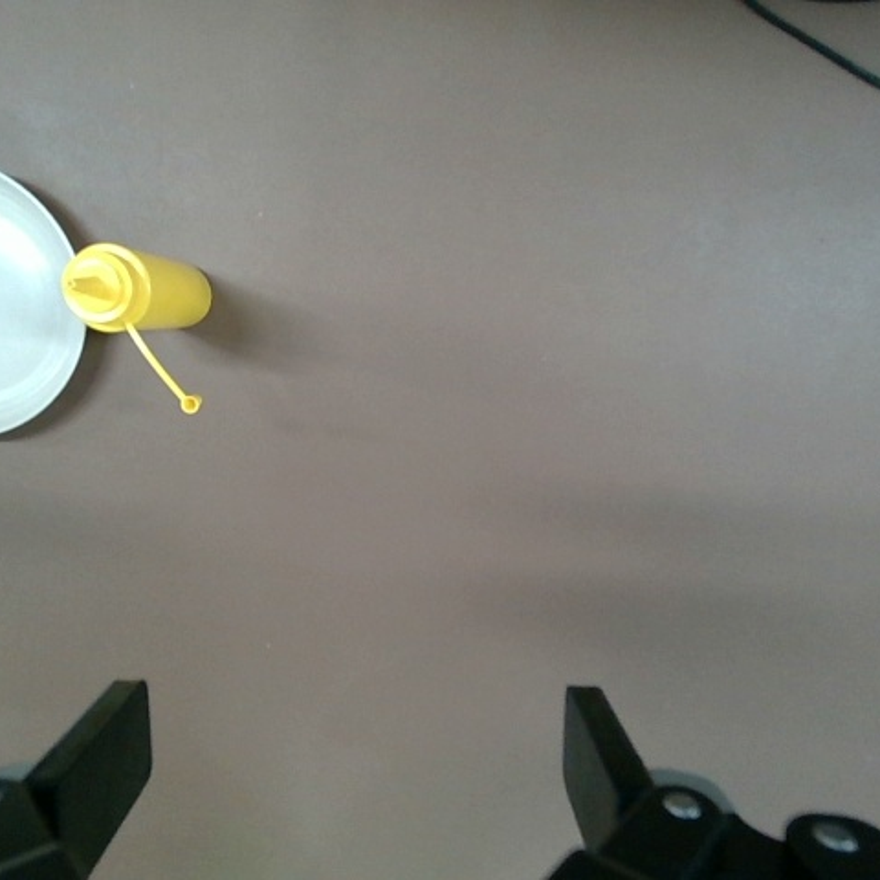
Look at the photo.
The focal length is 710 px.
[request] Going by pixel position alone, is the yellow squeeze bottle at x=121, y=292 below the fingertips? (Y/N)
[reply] N.
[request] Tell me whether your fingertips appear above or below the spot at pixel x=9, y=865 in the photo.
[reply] Above.
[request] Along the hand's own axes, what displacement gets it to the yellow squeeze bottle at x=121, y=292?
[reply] 0.142 meters left, then 0.115 meters up, then 0.233 meters forward.
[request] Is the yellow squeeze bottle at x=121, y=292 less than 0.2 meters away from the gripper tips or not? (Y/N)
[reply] N.
